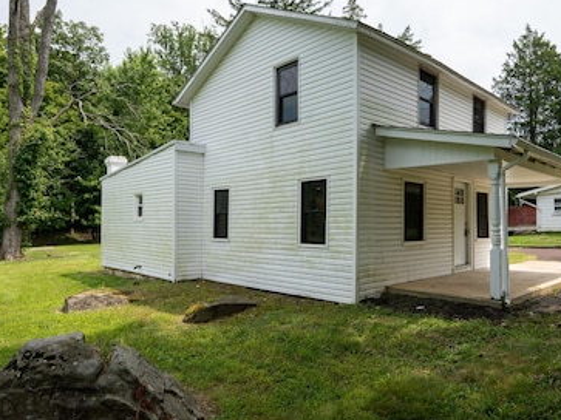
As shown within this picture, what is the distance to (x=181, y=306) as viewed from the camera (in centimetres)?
808

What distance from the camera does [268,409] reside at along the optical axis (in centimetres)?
371

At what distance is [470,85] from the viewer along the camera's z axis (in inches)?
377

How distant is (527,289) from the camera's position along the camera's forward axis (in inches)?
273

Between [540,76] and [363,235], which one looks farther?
[540,76]

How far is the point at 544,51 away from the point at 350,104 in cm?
3274

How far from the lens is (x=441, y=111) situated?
29.9 ft

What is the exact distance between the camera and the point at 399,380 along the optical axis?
3.86m

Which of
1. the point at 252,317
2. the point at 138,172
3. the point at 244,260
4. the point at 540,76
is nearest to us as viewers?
the point at 252,317

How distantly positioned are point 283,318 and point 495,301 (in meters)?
3.31

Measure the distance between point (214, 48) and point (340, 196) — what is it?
210 inches

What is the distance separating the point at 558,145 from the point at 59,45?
1514 inches

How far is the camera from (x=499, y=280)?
6.14 metres

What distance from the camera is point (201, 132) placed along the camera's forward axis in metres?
11.5

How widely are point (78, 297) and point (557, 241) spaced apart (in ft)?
60.5

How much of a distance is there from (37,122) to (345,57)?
592 inches

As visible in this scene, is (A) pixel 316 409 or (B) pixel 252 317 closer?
(A) pixel 316 409

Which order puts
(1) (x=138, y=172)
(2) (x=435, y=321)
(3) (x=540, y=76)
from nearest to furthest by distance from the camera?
(2) (x=435, y=321) → (1) (x=138, y=172) → (3) (x=540, y=76)

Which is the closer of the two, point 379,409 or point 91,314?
point 379,409

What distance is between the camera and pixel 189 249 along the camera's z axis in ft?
35.9

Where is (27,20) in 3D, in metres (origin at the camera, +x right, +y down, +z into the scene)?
(-9.47, -7.28, 18.14)

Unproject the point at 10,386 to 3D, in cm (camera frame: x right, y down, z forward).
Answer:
(-172, 115, 311)

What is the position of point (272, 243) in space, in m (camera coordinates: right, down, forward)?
(-0.10, 0.69, 8.98)
